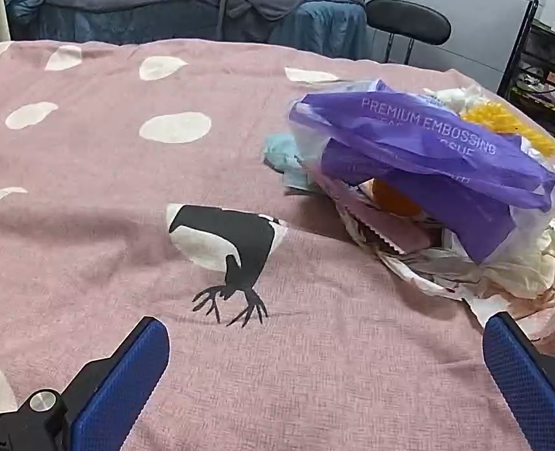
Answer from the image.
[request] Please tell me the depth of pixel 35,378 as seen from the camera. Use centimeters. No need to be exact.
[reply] 15
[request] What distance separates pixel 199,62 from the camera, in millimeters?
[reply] 480
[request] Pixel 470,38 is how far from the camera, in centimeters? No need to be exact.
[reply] 119
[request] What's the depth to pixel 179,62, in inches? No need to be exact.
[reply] 19
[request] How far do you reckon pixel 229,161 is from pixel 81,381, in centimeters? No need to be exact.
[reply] 24
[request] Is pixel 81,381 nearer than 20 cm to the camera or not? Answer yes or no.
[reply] yes
